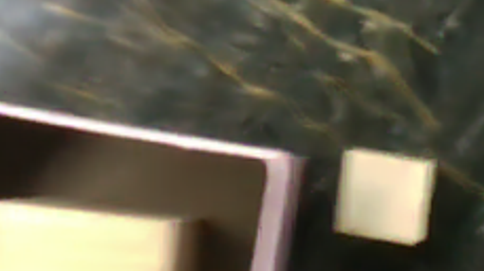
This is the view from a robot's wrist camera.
| object width the small wooden block at (383, 200) | 33 millimeters |
